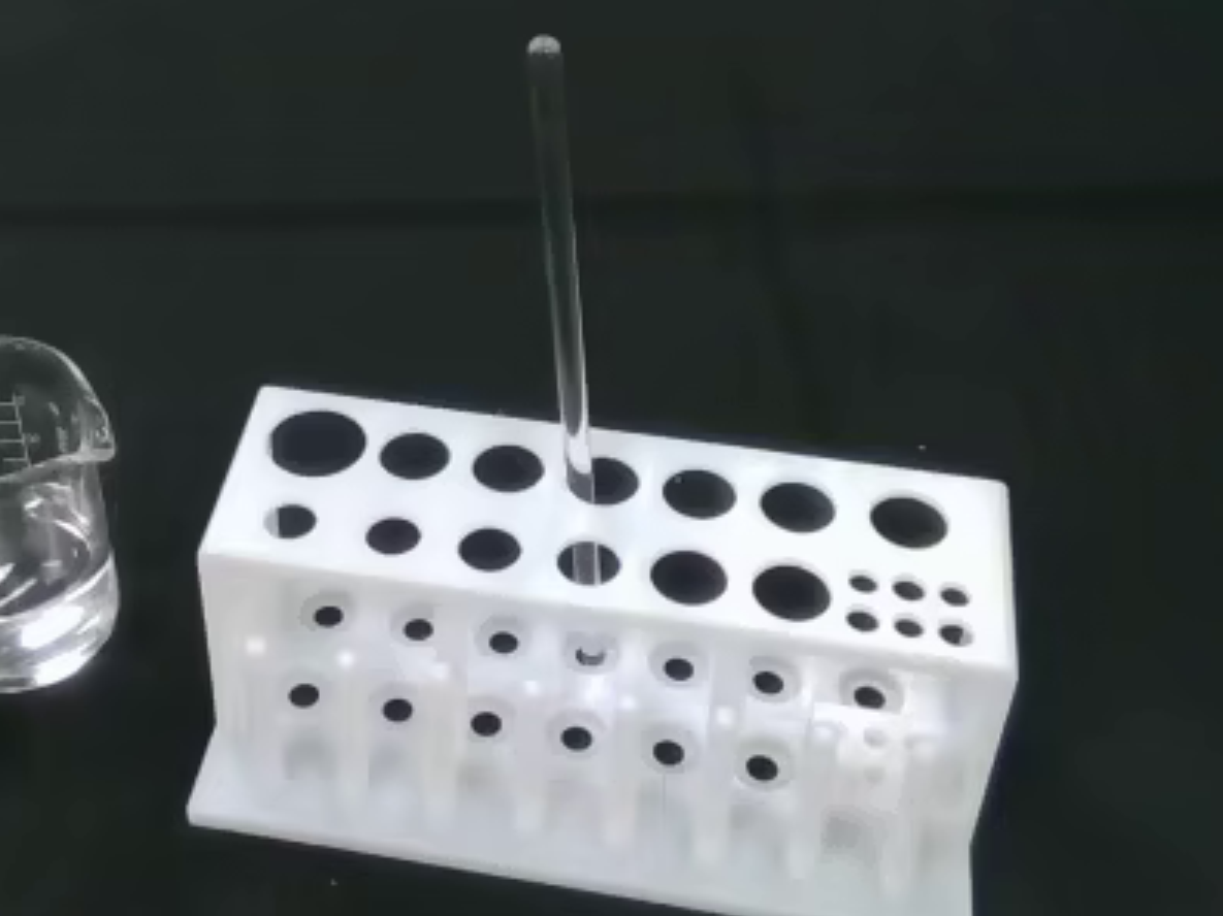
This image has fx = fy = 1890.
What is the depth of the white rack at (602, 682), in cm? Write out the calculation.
Actual size ≈ 22.7 cm
Opposite edges: (200, 584), (1005, 723)
Apparent size = √((1005 − 200)² + (723 − 584)²) = 817 px
Distance = focal length × actual size / apparent size = 1890 × 22.7 / 817 = 52.5 cm
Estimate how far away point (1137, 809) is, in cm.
57.2
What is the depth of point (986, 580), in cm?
52.8
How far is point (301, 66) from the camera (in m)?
0.88
